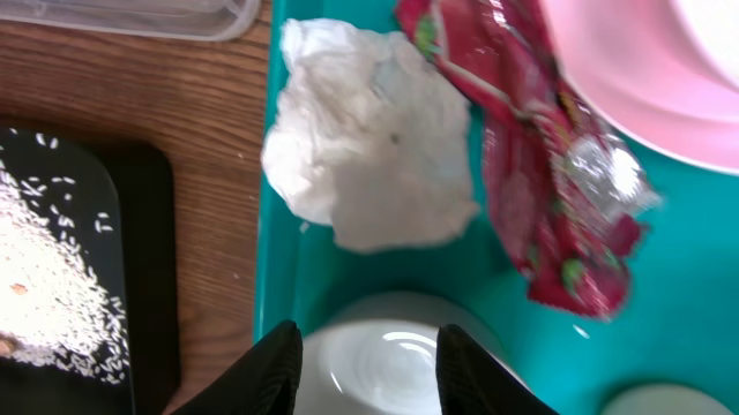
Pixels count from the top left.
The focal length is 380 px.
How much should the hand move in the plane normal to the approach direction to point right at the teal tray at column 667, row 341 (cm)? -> right 13.4 centimetres; down 5.5 centimetres
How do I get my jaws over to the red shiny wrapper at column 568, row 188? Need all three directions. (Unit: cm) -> right 6.0 centimetres; up 2.8 centimetres; forward 3.2 centimetres
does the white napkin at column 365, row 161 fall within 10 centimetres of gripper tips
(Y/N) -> Y
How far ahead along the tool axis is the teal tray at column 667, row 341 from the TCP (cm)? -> 5.3 centimetres
